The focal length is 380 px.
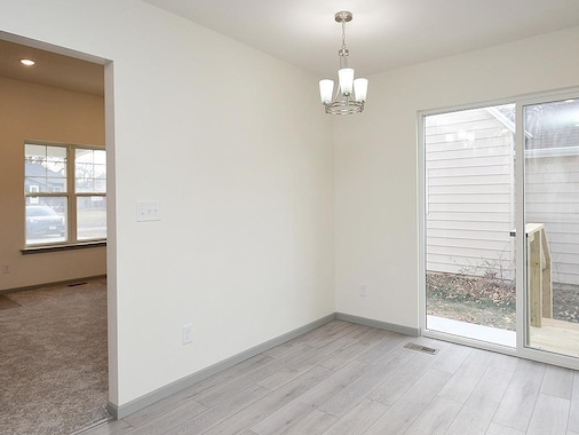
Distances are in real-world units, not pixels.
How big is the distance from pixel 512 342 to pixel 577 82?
2298 mm

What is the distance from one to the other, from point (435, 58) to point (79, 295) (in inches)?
214

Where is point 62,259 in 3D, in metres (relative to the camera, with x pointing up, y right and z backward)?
(-0.64, -3.54, -6.11)

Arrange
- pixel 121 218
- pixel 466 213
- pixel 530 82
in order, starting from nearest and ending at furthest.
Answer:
pixel 121 218, pixel 530 82, pixel 466 213

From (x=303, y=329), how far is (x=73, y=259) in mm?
4271

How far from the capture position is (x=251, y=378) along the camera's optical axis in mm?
3019

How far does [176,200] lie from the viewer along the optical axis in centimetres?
282

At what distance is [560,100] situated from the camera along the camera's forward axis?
3022 mm

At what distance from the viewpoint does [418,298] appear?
12.4ft

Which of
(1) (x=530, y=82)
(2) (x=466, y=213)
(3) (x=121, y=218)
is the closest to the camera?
(3) (x=121, y=218)

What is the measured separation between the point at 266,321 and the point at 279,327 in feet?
0.73

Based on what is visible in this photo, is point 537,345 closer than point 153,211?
No

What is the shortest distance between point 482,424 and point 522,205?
186 cm

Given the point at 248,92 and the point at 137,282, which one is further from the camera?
the point at 248,92

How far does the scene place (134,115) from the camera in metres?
2.53

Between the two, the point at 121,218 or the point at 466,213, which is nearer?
the point at 121,218

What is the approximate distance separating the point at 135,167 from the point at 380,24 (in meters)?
2.09

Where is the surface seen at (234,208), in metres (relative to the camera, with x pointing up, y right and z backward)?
(0.08, -0.47, -3.26)

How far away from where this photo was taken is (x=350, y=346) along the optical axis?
361 centimetres

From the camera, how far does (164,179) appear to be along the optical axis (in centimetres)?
273

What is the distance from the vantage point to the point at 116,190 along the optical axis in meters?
2.46

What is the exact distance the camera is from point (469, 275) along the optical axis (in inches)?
148

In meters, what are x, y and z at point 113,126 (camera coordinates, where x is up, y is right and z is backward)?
(0.58, -1.11, -2.44)
